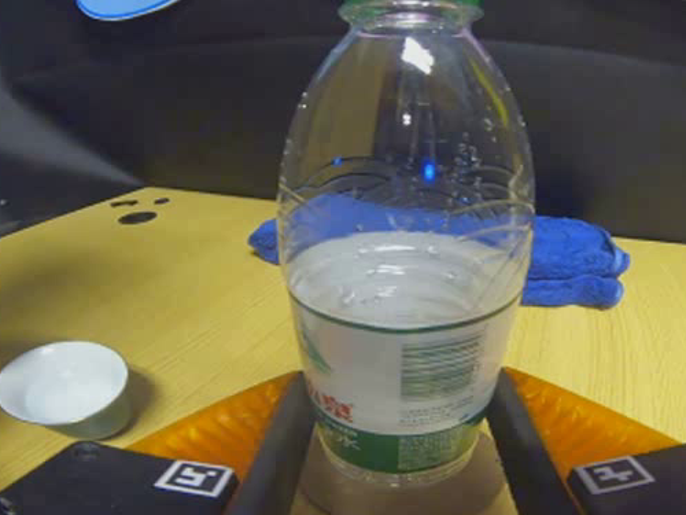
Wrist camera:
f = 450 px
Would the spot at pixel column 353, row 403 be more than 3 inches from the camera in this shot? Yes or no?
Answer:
yes
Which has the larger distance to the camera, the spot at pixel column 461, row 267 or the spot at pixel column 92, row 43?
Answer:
The spot at pixel column 92, row 43 is further.
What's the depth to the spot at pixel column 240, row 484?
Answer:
I'd say 3.3 inches.
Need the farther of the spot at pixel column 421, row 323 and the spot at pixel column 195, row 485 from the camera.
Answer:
Farther: the spot at pixel column 421, row 323
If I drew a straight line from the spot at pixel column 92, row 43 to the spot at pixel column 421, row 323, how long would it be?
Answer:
They're about 29.5 inches apart.
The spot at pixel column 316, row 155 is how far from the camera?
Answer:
I'd say 3.8 inches.
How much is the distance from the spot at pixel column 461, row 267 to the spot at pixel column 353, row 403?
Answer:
approx 2.1 inches
